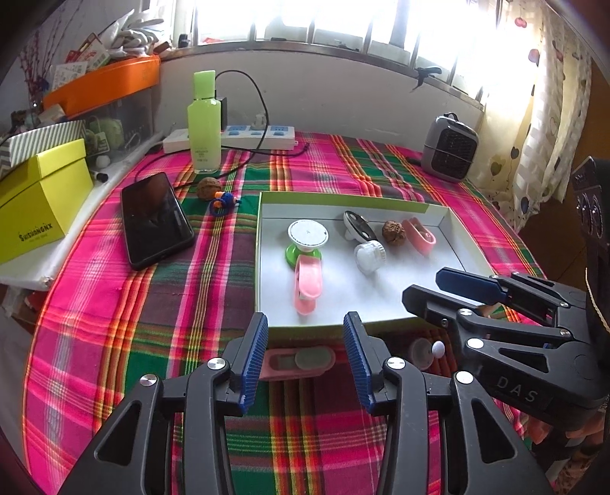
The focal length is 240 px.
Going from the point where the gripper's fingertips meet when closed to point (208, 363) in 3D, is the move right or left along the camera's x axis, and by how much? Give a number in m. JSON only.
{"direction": "left", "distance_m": 0.036}

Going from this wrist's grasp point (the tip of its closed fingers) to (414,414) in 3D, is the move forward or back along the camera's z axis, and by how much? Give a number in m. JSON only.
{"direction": "back", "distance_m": 0.079}

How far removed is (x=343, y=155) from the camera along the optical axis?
1.327 ft

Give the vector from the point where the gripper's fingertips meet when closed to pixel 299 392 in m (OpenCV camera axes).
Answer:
(-0.003, 0.055, 0.010)

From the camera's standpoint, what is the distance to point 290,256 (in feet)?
0.693

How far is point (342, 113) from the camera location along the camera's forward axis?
515 mm

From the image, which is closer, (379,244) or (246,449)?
(246,449)

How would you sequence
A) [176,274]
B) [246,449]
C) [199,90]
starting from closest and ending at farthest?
[246,449] < [176,274] < [199,90]

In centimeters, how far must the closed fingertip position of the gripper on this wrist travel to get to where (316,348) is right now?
2.6

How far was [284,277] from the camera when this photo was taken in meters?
0.201

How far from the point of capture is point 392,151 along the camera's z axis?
47.7 cm

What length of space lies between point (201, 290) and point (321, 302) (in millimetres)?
102

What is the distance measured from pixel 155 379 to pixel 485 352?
124 mm

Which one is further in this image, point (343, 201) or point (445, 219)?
point (445, 219)

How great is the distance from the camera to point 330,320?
0.589 ft

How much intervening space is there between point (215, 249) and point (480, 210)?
0.468 meters

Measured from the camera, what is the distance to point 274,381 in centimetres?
14.4

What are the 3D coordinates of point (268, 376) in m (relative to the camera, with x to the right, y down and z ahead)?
(-0.022, 0.072, 0.130)

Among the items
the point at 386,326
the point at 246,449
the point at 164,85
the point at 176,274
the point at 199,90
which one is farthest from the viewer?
the point at 164,85

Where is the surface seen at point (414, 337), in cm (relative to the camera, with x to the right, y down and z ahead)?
(9.0, 6.5, 17.2)

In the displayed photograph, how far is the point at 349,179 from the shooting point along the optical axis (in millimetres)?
333

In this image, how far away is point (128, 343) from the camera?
0.139m

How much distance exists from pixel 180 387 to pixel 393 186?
0.378 m

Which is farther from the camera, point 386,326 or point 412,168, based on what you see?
point 412,168

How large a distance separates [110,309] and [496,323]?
0.904 feet

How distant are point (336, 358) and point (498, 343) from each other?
0.374 feet

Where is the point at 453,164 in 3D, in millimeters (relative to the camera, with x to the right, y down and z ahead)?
(304, -194, 384)
